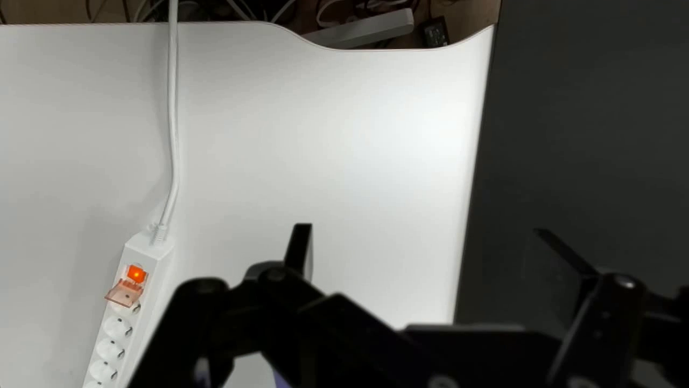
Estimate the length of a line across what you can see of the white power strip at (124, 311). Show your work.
True size ≈ 6.2 cm
Endpoints: (106, 306), (150, 319)
Size in pixels = √((150 - 106)² + (319 - 306)²) = 46 px
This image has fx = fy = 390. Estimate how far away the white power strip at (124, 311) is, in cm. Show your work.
Distance = focal length × true size / size in pixels = 390 × 6.2 / 46 = 52.6 cm
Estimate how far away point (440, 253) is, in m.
0.511
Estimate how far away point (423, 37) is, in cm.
112.1
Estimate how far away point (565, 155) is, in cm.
46.0
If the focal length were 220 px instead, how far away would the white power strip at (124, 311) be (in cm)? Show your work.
Distance = focal length × true size / size in pixels = 220 × 6.2 / 46 = 29.7 cm
